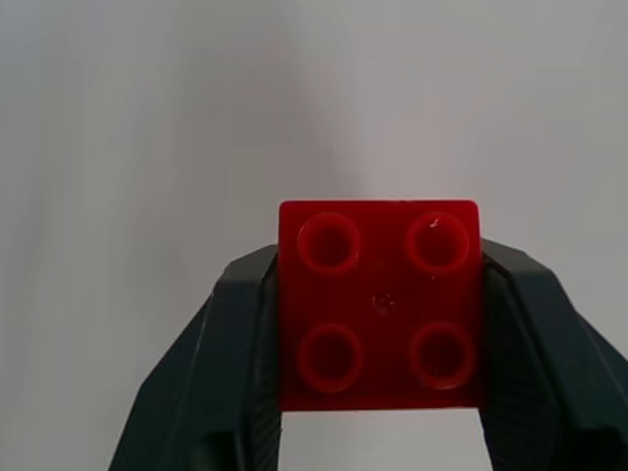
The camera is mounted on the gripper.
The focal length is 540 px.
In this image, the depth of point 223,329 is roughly 7 cm.
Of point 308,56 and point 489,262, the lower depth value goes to point 489,262.
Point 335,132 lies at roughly 22 cm from the camera.
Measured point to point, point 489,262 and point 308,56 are 18 cm apart.
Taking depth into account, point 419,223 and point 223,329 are 3 cm apart.
